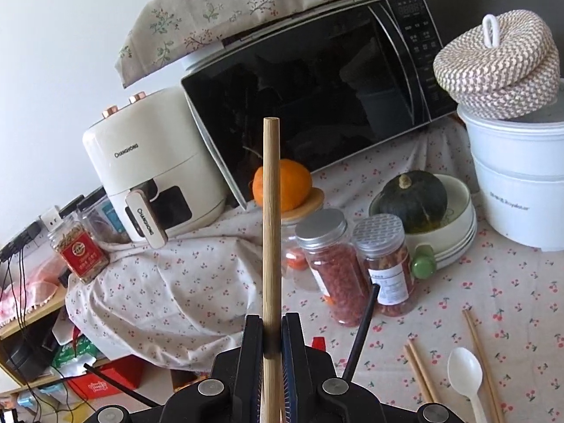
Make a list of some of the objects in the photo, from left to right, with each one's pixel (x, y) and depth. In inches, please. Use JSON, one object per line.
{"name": "glass jar", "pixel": [70, 239], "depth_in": 25.0}
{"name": "glass jar", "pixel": [98, 214], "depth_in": 27.3}
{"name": "white air fryer", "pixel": [149, 155], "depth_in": 22.3}
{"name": "glass jar", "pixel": [295, 267], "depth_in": 21.0}
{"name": "orange fruit", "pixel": [296, 185], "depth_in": 16.9}
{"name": "glass jar", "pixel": [323, 236], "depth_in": 13.1}
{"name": "glass jar", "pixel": [379, 240], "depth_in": 13.1}
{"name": "dark green pumpkin", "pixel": [419, 198], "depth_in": 15.3}
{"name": "white bowl", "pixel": [460, 215], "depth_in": 14.1}
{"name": "woven basket", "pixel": [507, 66], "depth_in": 8.9}

